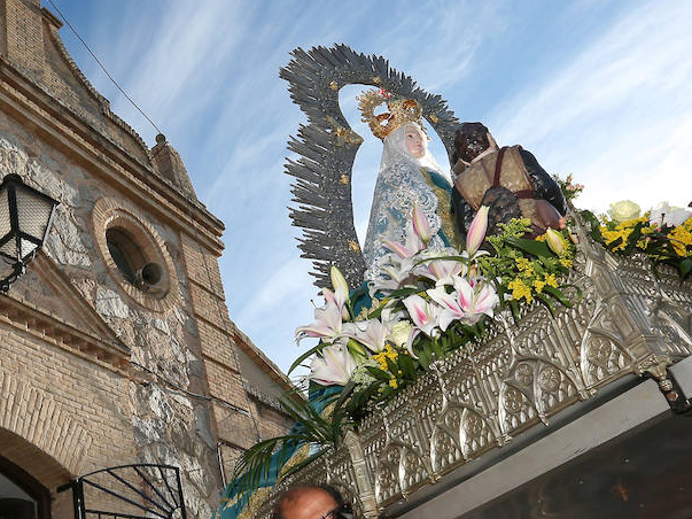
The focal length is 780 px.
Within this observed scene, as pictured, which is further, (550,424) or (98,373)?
(98,373)

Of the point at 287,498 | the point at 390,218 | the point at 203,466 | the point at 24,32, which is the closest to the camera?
the point at 287,498

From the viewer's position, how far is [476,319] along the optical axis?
365cm

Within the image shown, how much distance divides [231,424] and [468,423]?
5559mm

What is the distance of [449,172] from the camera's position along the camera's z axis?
564cm

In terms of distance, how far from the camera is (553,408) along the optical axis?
323 centimetres

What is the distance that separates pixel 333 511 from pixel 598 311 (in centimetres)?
141

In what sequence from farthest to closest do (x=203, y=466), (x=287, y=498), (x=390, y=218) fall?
1. (x=203, y=466)
2. (x=390, y=218)
3. (x=287, y=498)

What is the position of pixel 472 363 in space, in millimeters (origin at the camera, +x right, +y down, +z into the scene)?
(535, 467, 3597)

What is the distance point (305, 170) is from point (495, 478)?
3453 mm

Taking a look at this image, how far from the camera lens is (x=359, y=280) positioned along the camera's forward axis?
18.5 feet

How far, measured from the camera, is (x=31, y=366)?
247 inches

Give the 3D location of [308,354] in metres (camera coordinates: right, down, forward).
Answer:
(-0.21, 0.51, 4.17)

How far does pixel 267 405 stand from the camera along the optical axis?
32.9ft

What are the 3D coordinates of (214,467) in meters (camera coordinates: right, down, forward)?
(-1.37, 2.18, 7.94)

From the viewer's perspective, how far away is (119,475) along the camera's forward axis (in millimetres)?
6457

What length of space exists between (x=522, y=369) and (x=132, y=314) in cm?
562

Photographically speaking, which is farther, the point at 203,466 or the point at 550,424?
the point at 203,466

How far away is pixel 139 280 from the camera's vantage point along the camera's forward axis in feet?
29.4

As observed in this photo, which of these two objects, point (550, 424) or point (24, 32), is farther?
point (24, 32)

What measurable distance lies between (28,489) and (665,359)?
5.12m

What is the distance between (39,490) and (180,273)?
13.3 ft

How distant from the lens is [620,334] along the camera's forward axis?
314cm
